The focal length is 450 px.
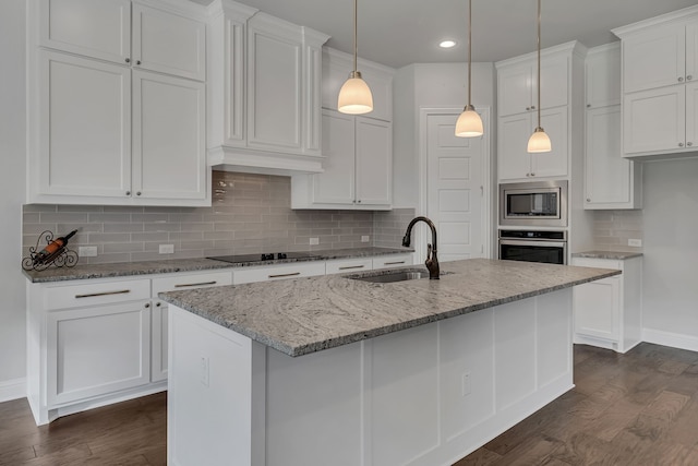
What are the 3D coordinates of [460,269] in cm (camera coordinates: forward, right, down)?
(293, 72, 23)

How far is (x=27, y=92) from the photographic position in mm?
2758

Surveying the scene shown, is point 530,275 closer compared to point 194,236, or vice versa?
point 530,275

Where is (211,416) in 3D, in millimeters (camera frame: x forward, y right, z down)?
(1732, -529, 702)

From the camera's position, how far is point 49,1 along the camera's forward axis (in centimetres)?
280

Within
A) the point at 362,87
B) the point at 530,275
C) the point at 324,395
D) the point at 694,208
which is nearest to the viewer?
the point at 324,395

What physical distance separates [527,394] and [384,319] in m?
1.71

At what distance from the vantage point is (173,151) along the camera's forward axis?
3338 mm

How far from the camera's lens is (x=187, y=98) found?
339 cm

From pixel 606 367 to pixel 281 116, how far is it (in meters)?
3.39

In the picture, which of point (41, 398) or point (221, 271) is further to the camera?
point (221, 271)

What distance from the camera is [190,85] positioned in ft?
11.2

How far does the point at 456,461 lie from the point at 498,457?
238 millimetres

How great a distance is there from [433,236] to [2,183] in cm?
284

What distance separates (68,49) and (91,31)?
0.67ft

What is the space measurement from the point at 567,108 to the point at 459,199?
4.29 ft

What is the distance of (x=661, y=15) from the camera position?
3652 mm

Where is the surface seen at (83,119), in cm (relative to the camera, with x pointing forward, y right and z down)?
(294, -172, -74)

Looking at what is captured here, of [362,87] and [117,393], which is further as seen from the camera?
[117,393]

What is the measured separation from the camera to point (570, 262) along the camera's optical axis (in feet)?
13.9

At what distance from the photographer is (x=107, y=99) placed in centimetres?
303

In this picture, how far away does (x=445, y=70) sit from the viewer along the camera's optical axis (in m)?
4.73

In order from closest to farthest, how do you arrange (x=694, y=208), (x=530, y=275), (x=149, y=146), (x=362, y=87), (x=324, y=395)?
(x=324, y=395) < (x=362, y=87) < (x=530, y=275) < (x=149, y=146) < (x=694, y=208)
